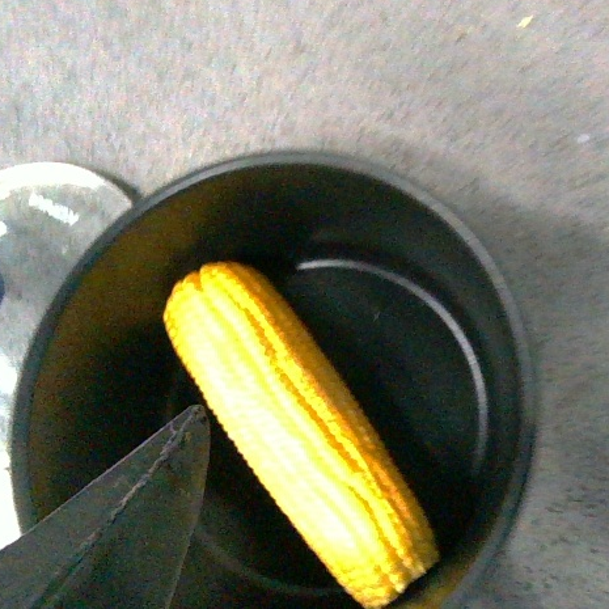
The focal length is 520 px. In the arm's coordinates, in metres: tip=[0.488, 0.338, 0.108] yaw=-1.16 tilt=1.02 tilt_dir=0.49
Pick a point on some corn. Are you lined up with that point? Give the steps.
Corn: pixel (288, 411)
Spot straight below the gripper: (434, 504)
Error right in the image ≈ -0.052 m
Error up in the image ≈ 0.026 m
Image right, in the arm's axes = (cos(yaw), sin(yaw)) = (cos(-1.16), sin(-1.16)) = (0.399, -0.917)
Image up, in the arm's axes = (-sin(yaw), cos(yaw)) = (0.917, 0.399)
Move = error right × image right + error up × image up = -0.052 × (0.399, -0.917) + 0.026 × (0.917, 0.399) = (0.003, 0.058) m
Target = tip + move = (0.488, 0.338) + (0.003, 0.058) = (0.491, 0.396) m
Distance to move = √(0.003² + 0.058²) = 0.058 m
Lined up (within 0.02 m)? 0.058 ≥ 0.02, so no
